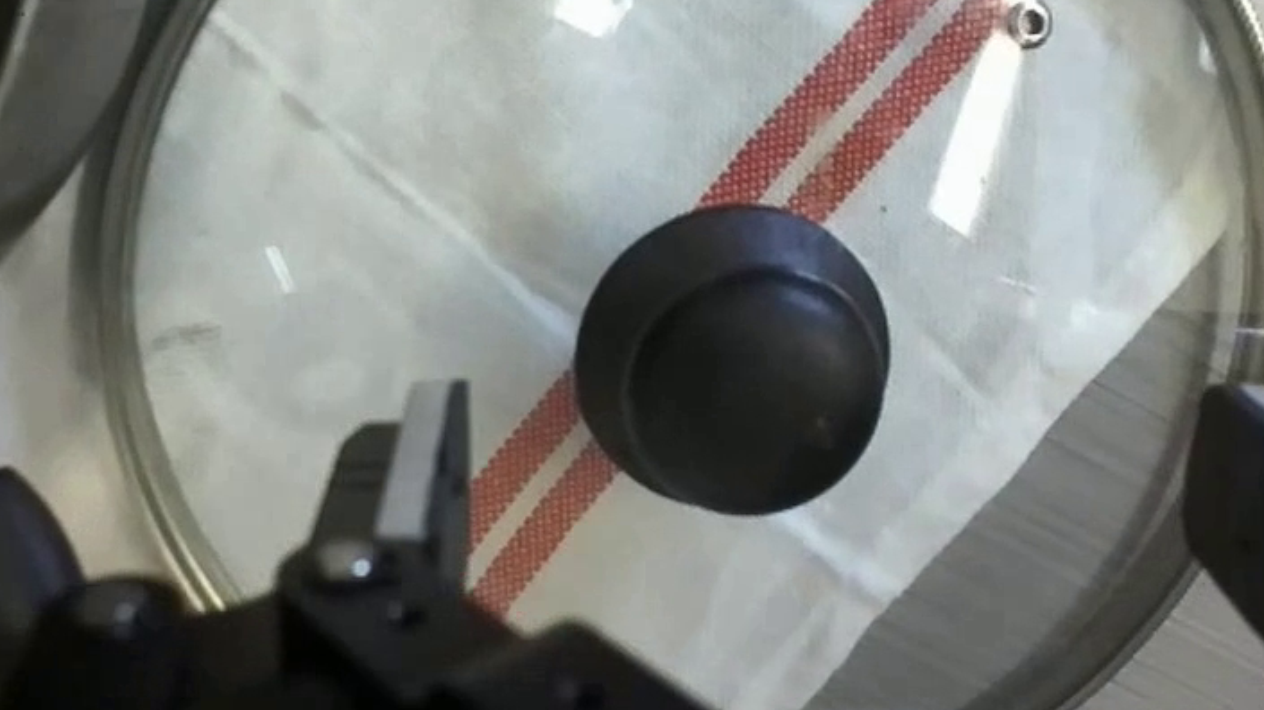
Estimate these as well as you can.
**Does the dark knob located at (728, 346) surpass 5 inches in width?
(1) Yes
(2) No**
2

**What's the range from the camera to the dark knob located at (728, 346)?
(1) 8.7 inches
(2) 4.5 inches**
1

